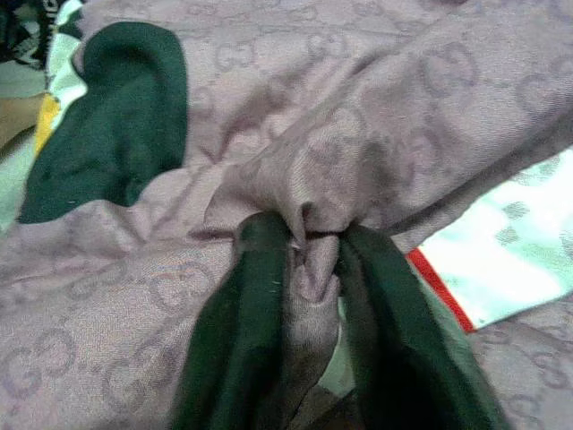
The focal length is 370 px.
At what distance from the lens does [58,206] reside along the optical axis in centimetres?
12.7

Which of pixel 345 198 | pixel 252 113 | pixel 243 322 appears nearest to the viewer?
pixel 243 322

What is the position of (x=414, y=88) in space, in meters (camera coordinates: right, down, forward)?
(0.033, -0.033, 0.095)

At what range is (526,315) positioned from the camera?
10.9cm

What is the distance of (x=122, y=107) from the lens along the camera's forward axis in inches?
5.43

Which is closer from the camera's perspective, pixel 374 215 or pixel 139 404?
pixel 139 404

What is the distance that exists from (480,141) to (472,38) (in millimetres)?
29

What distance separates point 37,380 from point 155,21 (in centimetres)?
16.2

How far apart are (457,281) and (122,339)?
0.093 meters

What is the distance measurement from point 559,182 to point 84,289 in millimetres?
137

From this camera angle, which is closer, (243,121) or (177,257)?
(177,257)

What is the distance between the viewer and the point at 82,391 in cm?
8.1

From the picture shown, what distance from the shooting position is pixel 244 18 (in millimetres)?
170

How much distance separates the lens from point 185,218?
0.126 metres

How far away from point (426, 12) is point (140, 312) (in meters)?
0.167

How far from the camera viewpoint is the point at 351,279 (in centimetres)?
8.1

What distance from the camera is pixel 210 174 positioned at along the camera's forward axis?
0.428ft

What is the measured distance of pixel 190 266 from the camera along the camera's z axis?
0.097 meters

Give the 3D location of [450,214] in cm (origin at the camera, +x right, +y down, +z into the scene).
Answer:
(5.0, 0.0, 11.1)

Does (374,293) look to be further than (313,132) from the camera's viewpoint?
No

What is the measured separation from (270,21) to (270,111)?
61 millimetres

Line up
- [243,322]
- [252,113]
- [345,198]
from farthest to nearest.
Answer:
1. [252,113]
2. [345,198]
3. [243,322]

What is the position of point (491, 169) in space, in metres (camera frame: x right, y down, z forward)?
(0.060, -0.013, 0.107)
